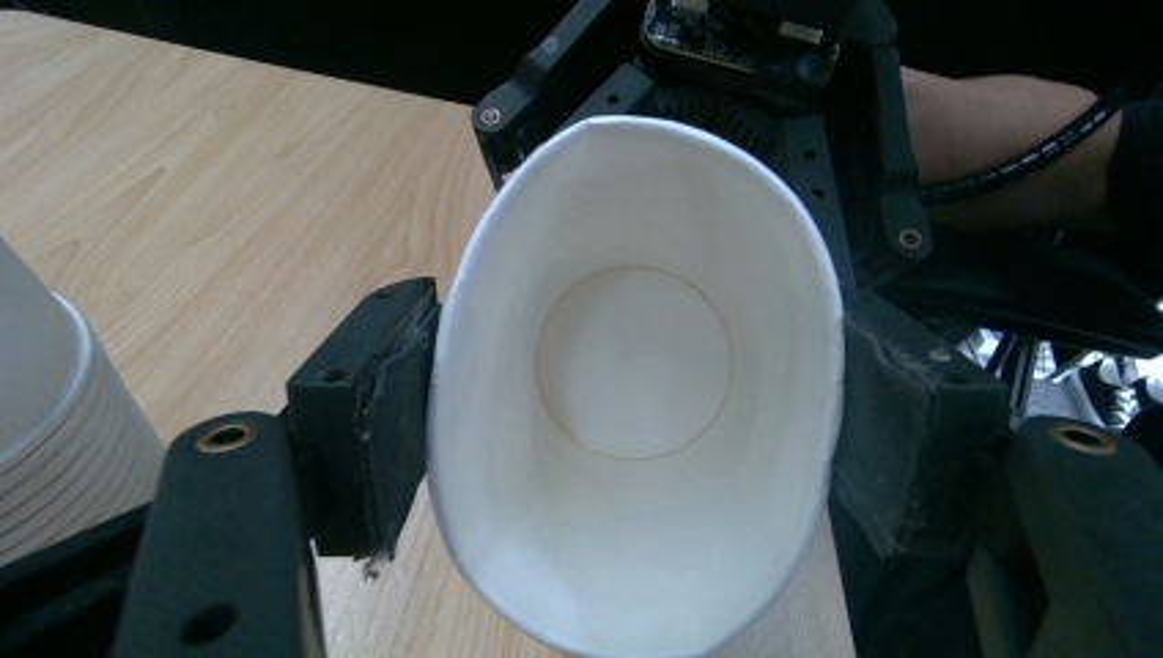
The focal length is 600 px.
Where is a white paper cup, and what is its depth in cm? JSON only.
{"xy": [640, 366], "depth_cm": 13.1}
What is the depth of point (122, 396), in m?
0.161
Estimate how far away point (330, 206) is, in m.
0.350
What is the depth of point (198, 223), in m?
0.323
